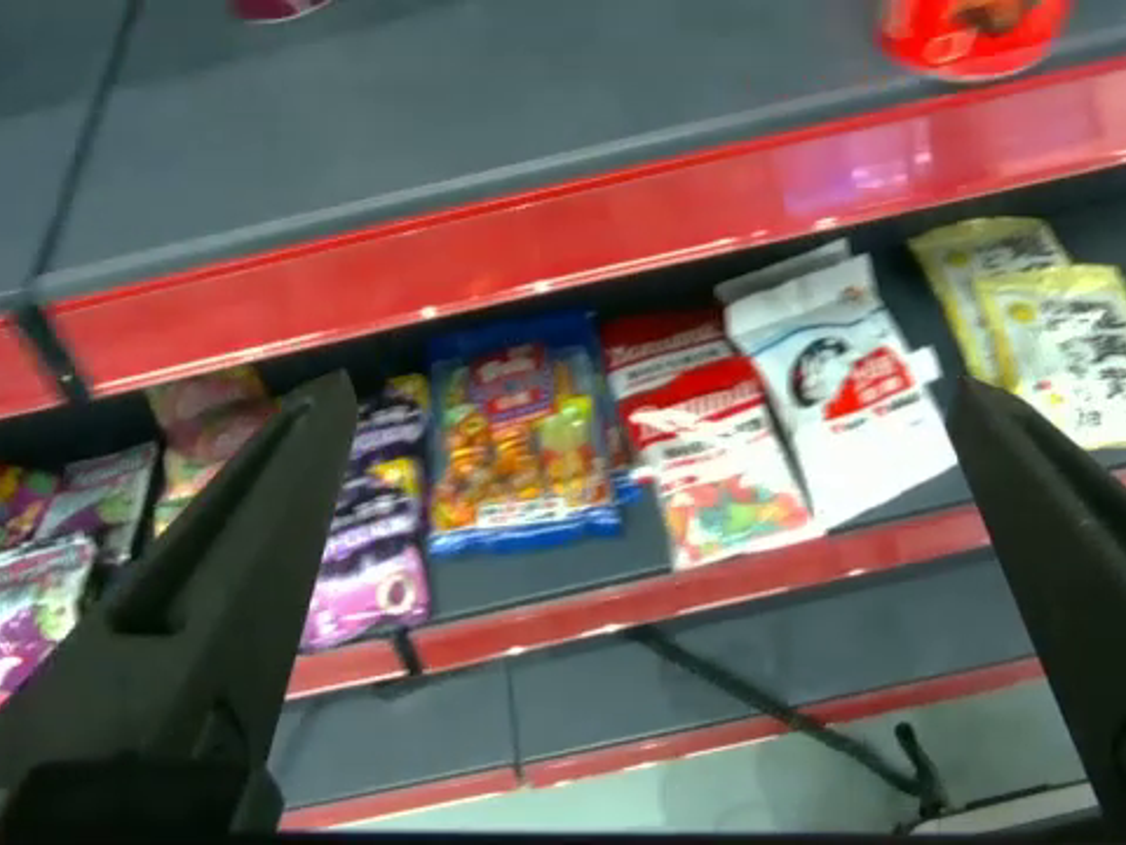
Prompt: Let me know the depth of the white packet at (817, 332). Answer in cm.
Response: roughly 66.8 centimetres

Prompt: How far does the white packet at (817, 332) extend at its longest? Answer in cm.
Response: roughly 20.7 centimetres

Prompt: 5 centimetres wide hole, the white packet at (817, 332) pass or not
Answer yes or no.
Response: no

